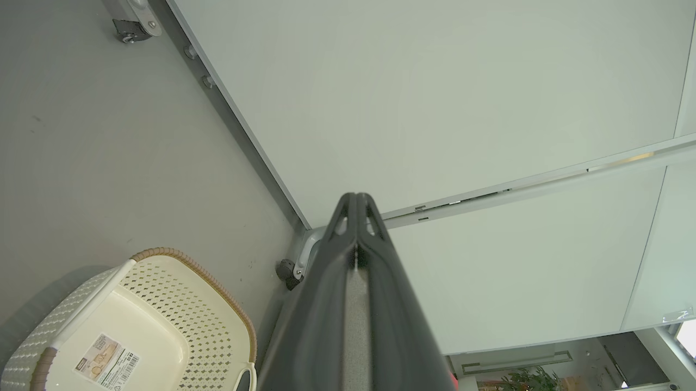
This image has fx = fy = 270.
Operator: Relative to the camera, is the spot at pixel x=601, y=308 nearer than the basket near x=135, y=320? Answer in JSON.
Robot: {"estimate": false}
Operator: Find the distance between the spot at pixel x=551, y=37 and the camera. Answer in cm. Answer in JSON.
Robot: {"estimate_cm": 59.0}
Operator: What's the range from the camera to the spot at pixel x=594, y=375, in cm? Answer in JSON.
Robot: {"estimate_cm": 387.4}
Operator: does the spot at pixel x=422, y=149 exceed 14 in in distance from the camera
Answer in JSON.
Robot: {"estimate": true}
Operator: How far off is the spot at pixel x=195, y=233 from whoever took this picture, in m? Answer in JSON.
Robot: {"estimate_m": 0.609}
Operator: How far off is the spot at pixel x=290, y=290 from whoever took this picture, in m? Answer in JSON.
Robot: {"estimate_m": 0.871}
